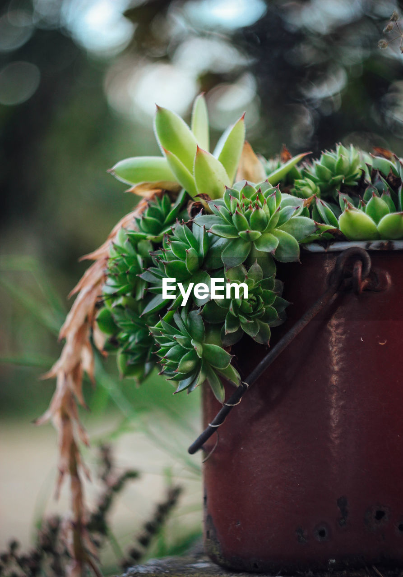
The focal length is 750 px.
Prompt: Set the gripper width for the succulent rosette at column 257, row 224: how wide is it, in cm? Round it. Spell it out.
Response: Five centimetres.

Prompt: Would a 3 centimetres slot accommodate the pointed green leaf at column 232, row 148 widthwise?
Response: Yes.

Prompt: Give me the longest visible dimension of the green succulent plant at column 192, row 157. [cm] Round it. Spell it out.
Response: Nine centimetres.

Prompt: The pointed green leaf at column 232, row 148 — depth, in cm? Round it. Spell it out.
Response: Thirty-five centimetres.

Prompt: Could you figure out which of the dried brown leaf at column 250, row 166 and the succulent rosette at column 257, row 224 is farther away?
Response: The dried brown leaf.

